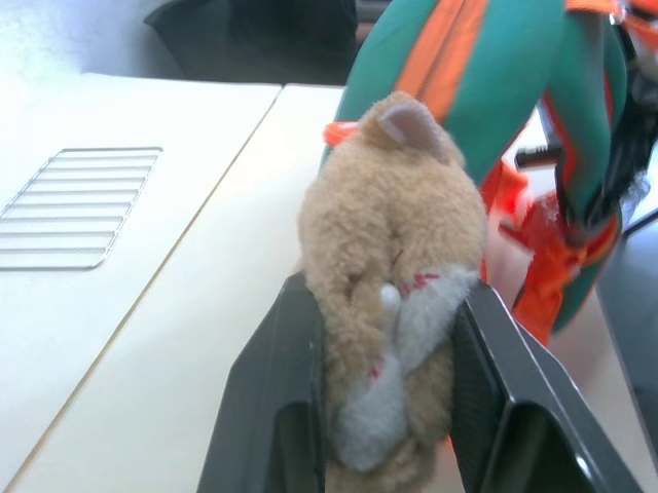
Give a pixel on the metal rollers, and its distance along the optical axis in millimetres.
No metal rollers in view, so I can't say.

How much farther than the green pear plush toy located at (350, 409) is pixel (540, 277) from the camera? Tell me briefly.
I can't see the green pear plush toy here.

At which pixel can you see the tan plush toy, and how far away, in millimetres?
(397, 267), 75 mm

